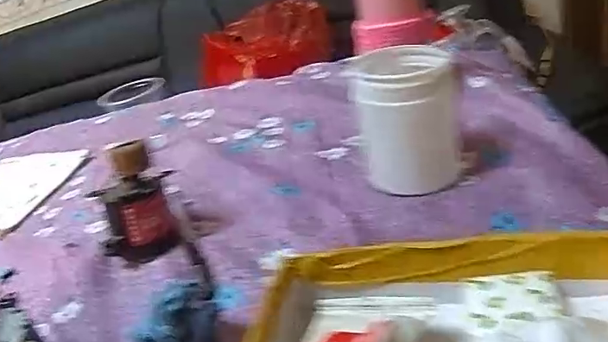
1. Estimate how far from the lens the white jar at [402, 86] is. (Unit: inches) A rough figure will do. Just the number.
15
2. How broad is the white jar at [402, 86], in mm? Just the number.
79
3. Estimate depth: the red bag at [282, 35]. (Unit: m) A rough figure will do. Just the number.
1.25
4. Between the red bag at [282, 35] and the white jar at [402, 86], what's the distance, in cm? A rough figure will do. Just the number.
98
